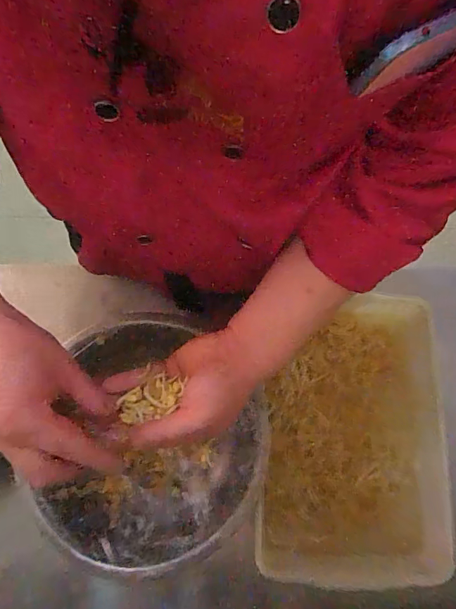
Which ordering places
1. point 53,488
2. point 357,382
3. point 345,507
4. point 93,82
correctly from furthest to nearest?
point 357,382
point 345,507
point 53,488
point 93,82

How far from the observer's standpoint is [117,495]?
0.455 meters

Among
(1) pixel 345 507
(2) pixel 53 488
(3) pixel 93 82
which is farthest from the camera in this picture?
(1) pixel 345 507

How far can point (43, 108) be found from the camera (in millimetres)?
356

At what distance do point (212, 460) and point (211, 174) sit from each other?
1.079 feet

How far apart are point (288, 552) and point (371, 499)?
11.8cm

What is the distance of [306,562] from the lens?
0.454 metres

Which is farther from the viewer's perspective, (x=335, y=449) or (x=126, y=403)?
(x=335, y=449)

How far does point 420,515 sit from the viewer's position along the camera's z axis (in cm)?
45.9

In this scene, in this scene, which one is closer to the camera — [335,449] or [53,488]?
[53,488]

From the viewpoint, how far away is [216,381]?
366 mm

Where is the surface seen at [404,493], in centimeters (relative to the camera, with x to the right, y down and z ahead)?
(21.4, 22.8, 47.4)

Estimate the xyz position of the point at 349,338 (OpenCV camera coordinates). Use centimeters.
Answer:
(17.0, 4.7, 55.2)

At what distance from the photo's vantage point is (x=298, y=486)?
494mm

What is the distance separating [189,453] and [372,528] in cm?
23.5

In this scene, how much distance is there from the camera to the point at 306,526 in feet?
1.552

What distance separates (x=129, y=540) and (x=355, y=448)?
0.961ft

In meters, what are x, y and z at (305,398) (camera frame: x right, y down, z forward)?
(0.103, 0.125, 0.524)

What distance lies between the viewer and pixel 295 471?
0.501m

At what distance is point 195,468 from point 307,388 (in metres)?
0.176

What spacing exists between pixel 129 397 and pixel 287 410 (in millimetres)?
237

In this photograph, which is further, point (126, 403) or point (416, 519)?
point (416, 519)

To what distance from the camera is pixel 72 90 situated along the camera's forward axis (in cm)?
34.2
